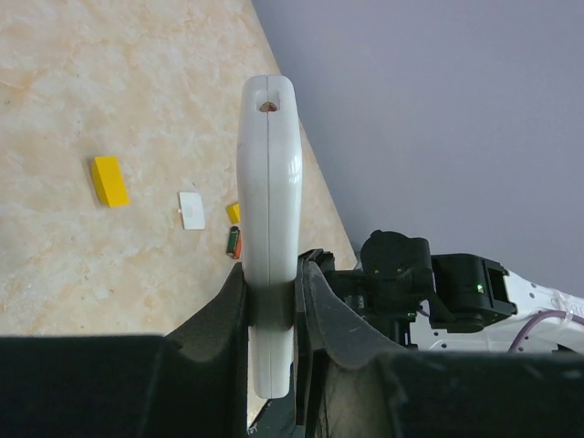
Let me know the depth of the spot at [185, 26].
(A) 584 mm
(B) 350 mm

A

For the log: distance between the spot at [185, 26] and the spot at [78, 233]?
(A) 186 mm
(B) 373 mm
(C) 93 mm

B

how far away is the spot at [78, 233] from the camera in this shot
(A) 369 mm
(B) 609 mm

A

Which has the larger distance to the camera, the spot at [569, 86] or the spot at [102, 409]?
(A) the spot at [569, 86]
(B) the spot at [102, 409]

A

Estimate how far from the lens the spot at [228, 409] is.
(A) 7 mm
(B) 33 mm
(C) 70 mm
(D) 15 mm

C

